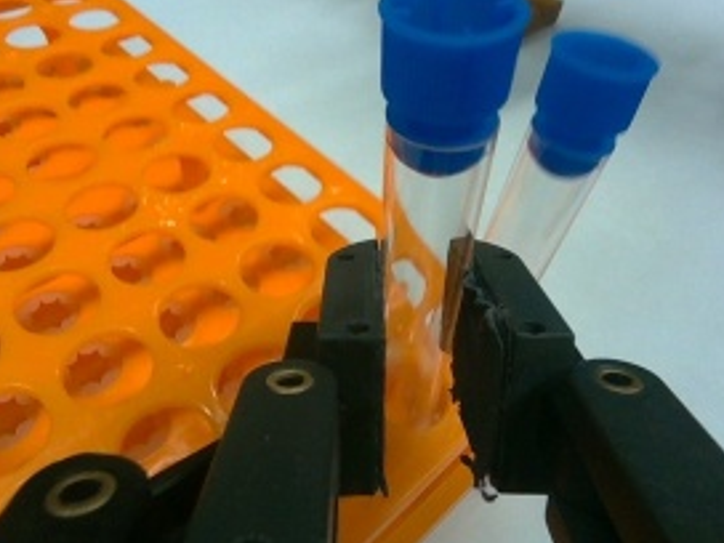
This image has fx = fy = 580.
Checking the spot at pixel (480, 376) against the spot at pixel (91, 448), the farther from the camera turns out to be the spot at pixel (91, 448).
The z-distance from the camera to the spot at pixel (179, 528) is 6.6 centimeters.
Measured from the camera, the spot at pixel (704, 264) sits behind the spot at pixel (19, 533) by 17.9 centimeters.
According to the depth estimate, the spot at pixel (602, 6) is 38.3 centimeters from the camera.
